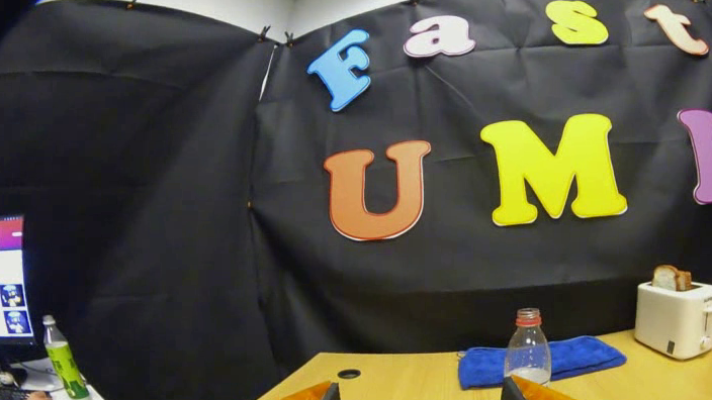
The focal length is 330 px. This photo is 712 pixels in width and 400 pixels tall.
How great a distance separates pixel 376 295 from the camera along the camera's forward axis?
30.27 inches

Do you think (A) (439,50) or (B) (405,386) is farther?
(A) (439,50)

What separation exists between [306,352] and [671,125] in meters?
1.255

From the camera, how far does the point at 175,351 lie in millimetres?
641

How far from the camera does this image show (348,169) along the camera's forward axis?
896 millimetres

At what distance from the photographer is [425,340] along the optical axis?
708mm

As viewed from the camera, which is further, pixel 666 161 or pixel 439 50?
pixel 439 50

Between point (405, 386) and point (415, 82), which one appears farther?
point (415, 82)

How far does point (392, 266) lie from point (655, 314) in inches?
24.83

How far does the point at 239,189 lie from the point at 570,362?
977mm

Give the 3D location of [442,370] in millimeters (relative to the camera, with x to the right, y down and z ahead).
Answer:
(168, 399, 564)

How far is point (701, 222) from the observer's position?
17.79 inches

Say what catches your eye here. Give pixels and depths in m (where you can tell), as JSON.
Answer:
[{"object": "green bottle", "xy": [64, 359]}, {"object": "white toaster", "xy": [677, 317], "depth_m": 0.331}, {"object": "clear water bottle", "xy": [528, 348]}]

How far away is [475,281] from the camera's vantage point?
2.189 feet

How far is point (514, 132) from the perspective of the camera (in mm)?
711

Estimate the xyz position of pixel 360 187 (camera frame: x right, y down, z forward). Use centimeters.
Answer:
(1.1, -3.9, 86.3)

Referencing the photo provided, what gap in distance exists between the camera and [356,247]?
81.9 centimetres

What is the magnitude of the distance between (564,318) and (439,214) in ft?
1.367
